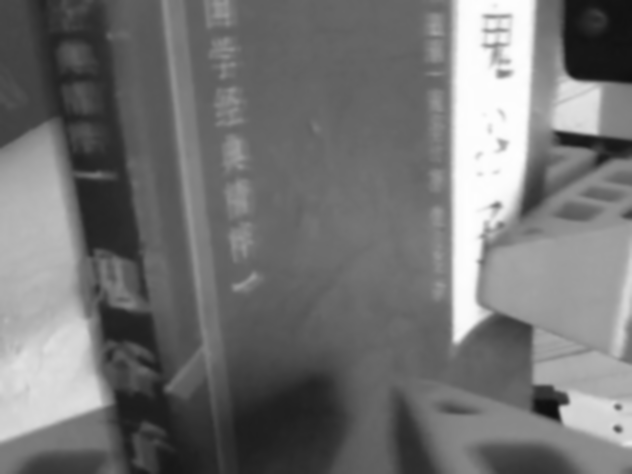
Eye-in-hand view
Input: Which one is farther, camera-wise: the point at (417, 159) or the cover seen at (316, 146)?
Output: the point at (417, 159)
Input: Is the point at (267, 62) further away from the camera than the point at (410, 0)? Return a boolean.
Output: false
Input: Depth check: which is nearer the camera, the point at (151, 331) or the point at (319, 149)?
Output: the point at (151, 331)
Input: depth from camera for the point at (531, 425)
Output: about 7.7 cm
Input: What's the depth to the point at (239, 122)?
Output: about 6.9 cm
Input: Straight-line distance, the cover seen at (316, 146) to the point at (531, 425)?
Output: about 4.7 cm
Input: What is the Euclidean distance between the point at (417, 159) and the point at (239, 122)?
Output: about 4.6 cm
